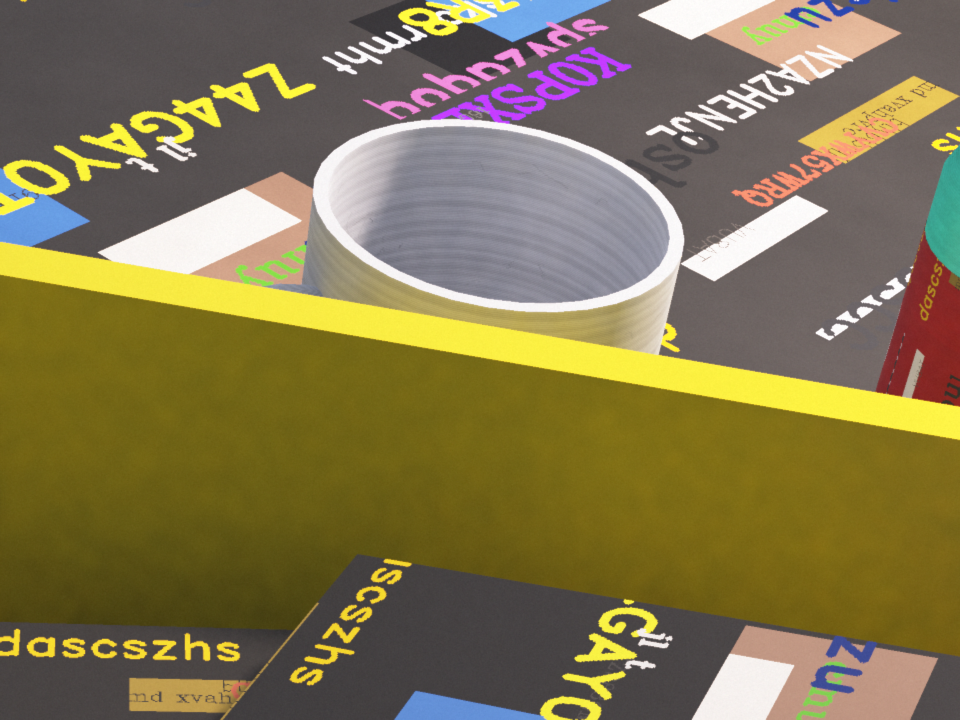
closer to camera (the point at 433,561 vs the point at 509,294): The point at 433,561
the point at 110,563 to the point at 684,704 straight line: 135 millimetres
the point at 73,596 vs the point at 684,704 farther: The point at 73,596
the point at 433,561–the point at 578,561 distance: 27 millimetres
